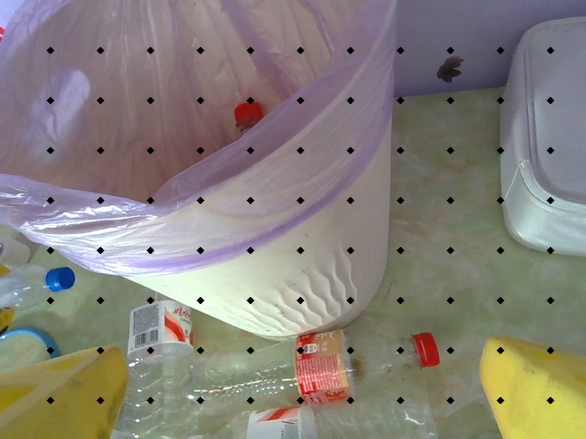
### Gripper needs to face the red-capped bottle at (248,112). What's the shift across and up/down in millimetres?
Left by 53 millimetres; up by 17 millimetres.

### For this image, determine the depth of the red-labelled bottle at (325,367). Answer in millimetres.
Around 313 millimetres.

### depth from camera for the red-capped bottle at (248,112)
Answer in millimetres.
Around 382 millimetres.

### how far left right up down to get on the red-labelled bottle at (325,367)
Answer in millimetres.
Right by 24 millimetres; down by 177 millimetres.

